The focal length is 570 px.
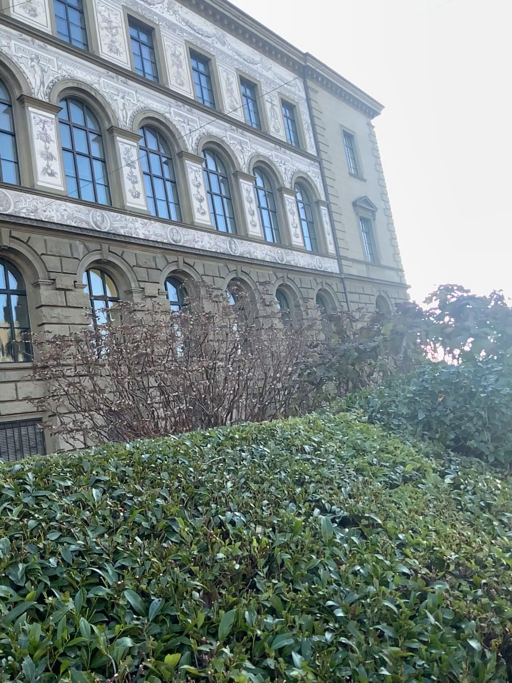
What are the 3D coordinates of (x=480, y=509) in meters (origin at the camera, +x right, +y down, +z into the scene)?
(1.01, 0.79, 2.54)

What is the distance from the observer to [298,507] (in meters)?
2.09

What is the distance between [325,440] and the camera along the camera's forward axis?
2941 millimetres

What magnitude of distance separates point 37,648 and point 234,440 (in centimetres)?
162

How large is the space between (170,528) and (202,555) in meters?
0.16

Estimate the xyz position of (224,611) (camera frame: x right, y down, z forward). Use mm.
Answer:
(-78, 700, 1431)

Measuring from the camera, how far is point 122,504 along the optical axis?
1.85 meters

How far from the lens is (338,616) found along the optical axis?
151 centimetres

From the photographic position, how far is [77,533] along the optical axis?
5.22 ft

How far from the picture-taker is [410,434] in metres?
3.47

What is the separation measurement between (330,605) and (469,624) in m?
0.43

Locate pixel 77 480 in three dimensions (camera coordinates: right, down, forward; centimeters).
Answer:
(-61, 50, 195)

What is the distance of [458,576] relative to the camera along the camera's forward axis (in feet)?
6.21

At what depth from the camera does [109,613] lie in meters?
1.35

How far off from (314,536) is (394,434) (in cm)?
163

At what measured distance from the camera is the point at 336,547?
6.08 ft

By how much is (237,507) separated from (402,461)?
4.02 ft
